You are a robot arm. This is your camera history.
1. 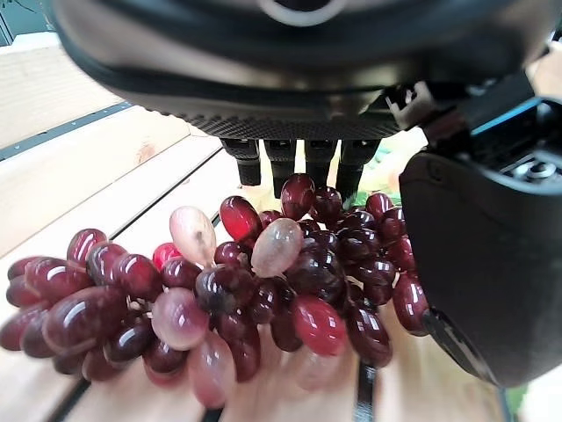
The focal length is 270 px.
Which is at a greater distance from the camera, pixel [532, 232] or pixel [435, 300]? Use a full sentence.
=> Between pixel [532, 232] and pixel [435, 300], the more distant from the lens is pixel [435, 300].
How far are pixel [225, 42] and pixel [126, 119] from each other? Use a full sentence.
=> The real-world distance between pixel [225, 42] and pixel [126, 119] is approximately 32.1cm.
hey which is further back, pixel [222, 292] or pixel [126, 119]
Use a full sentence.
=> As for pixel [222, 292] and pixel [126, 119], the farther away is pixel [126, 119].
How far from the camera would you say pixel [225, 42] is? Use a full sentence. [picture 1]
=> Pixel [225, 42] is at a depth of 4.4cm.
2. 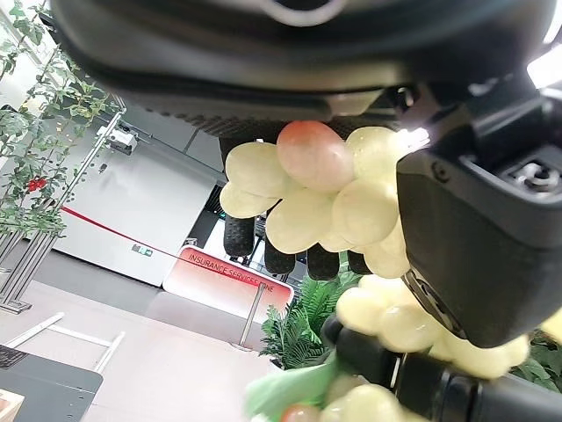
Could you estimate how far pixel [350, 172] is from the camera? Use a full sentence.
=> The estimated depth of pixel [350, 172] from the camera is 8.8cm.
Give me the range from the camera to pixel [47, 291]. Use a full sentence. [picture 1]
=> From the look of it, pixel [47, 291] is 11.4cm from the camera.
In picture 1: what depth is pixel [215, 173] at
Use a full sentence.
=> In camera coordinates, pixel [215, 173] has a depth of 27.8cm.
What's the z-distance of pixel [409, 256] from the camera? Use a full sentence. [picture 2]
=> The camera sees pixel [409, 256] at a depth of 8.5cm.
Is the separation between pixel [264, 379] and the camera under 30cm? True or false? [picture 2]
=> true
